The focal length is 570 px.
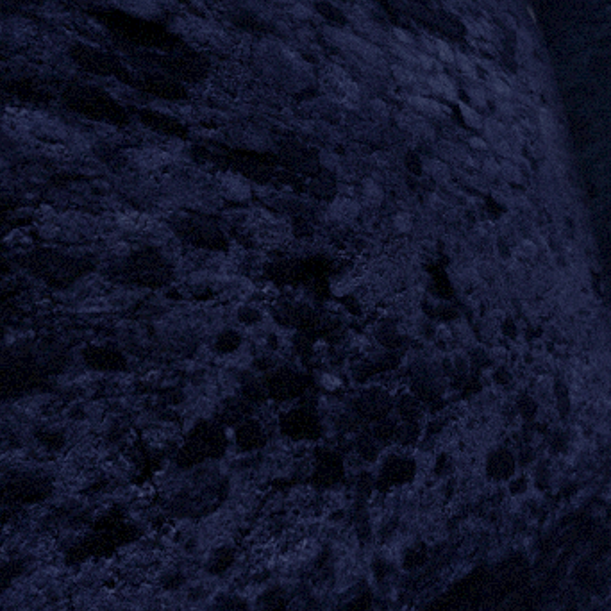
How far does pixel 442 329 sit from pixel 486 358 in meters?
0.44

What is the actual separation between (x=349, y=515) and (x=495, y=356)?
148 centimetres

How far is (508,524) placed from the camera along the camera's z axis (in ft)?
10.1

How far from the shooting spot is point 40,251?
1.77 metres

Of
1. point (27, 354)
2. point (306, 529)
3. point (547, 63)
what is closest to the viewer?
point (27, 354)

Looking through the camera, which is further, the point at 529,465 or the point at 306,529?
the point at 529,465

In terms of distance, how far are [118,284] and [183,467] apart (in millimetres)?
621

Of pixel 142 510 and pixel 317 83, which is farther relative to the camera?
pixel 317 83

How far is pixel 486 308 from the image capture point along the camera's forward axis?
3398 millimetres

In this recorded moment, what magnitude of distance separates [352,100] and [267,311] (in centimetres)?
138

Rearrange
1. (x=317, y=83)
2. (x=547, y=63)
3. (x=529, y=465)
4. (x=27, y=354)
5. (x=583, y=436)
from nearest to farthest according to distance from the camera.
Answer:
(x=27, y=354) < (x=317, y=83) < (x=529, y=465) < (x=583, y=436) < (x=547, y=63)

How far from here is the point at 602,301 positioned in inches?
189

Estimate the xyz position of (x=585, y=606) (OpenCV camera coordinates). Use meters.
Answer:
(1.64, 1.72, 3.44)

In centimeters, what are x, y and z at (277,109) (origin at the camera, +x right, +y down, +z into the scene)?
(-12, -91, 257)

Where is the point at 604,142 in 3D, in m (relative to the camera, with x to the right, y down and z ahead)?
(2.80, -1.54, 5.04)

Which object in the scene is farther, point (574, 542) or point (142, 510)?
point (574, 542)

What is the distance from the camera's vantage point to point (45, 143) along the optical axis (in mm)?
1840

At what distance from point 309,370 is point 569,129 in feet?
14.2

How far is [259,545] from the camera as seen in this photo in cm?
205

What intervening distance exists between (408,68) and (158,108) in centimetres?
192

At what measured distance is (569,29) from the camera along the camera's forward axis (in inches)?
205

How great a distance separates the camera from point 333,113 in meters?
2.84

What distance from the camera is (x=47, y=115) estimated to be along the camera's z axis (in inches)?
73.3
